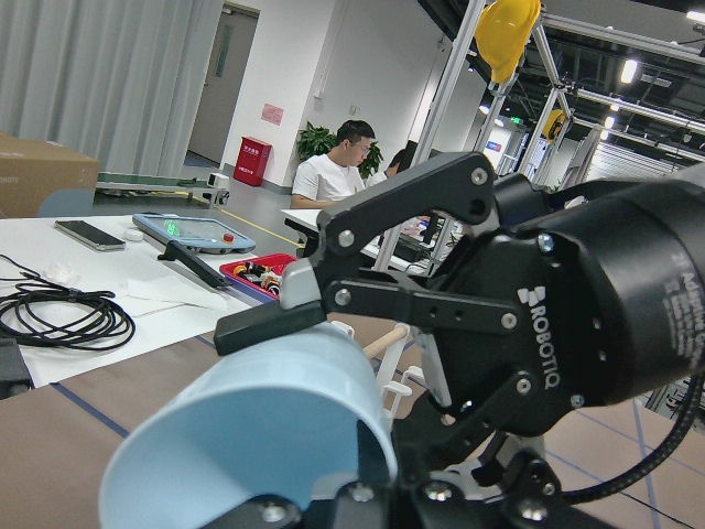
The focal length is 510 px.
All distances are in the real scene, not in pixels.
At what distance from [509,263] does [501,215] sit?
0.05 meters

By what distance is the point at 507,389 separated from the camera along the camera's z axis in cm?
18.1

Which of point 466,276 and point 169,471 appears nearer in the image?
point 169,471

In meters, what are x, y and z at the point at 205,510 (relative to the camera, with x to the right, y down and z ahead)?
(-0.048, 0.078, 0.162)

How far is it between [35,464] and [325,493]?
44.1cm

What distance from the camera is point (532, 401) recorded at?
189mm

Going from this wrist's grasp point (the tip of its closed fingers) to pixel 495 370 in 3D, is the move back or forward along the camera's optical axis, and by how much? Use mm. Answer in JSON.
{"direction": "forward", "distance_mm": 24}

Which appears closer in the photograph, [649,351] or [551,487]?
[649,351]

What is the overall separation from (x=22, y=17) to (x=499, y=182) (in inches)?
149.46

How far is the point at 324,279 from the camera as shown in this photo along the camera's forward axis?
0.551ft

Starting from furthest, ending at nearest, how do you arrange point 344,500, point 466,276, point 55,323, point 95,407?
point 55,323, point 95,407, point 466,276, point 344,500

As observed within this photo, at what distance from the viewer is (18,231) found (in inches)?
44.27

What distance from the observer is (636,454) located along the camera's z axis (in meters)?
0.93

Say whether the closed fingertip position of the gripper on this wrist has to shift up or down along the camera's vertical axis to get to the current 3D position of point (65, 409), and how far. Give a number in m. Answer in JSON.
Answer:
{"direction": "down", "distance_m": 0.099}

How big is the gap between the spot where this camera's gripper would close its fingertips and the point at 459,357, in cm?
4.1

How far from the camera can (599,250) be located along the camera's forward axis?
169 mm

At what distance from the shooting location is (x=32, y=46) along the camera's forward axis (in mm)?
3166

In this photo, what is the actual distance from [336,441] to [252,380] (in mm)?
75

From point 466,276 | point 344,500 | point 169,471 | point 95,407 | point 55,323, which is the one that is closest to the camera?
point 344,500

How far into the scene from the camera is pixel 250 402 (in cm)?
19.2

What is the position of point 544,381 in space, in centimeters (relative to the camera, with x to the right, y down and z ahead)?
(7.0, 4.3, 18.8)

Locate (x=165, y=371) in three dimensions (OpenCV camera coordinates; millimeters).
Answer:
(-256, 142, 690)

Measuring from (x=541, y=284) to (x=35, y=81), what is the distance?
3.92m

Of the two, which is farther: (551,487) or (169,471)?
(551,487)

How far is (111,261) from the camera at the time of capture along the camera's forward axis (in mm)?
1137

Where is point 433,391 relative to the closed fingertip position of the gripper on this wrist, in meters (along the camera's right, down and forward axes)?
(0.017, -0.011, 0.030)

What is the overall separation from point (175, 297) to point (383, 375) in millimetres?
608
